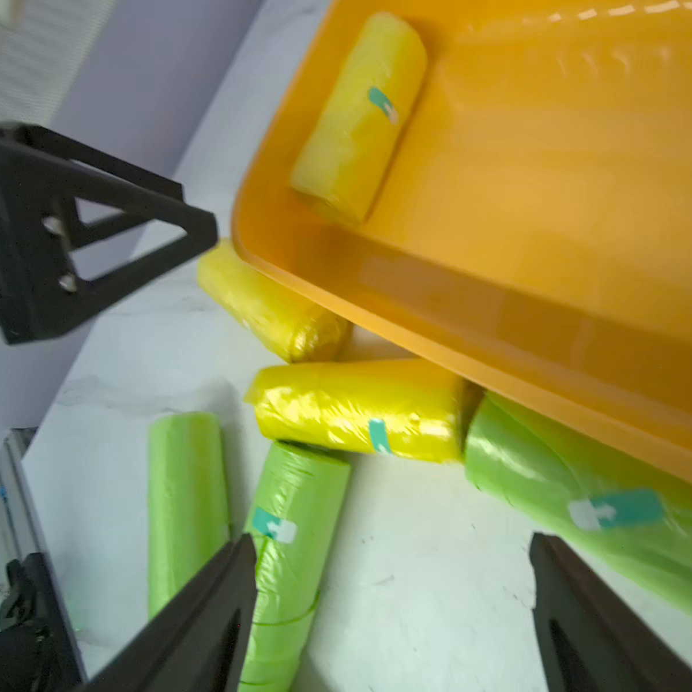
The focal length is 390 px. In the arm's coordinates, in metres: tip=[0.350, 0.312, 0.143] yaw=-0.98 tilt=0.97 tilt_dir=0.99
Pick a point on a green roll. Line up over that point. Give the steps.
Green roll: at (619, 528)
Where the gripper would land: (512, 540)
Gap right in the image: about 0.049 m
Gap up in the image: about 0.007 m
Image right, in the arm's axes = (cos(yaw), sin(yaw)) = (cos(-0.98), sin(-0.98)) = (0.557, -0.830)
Image up, in the arm's axes = (-sin(yaw), cos(yaw)) = (0.830, 0.557)
Move = gap right * image right + gap up * image up = 0.049 * (0.557, -0.830) + 0.007 * (0.830, 0.557) = (0.033, -0.037) m
New position = tip + move = (0.350, 0.312) + (0.033, -0.037) = (0.383, 0.275) m
Distance to move = sqrt(0.033^2 + (-0.037)^2) = 0.050 m
Lined up before the move (within 0.02 m)? 0.050 >= 0.02, so no
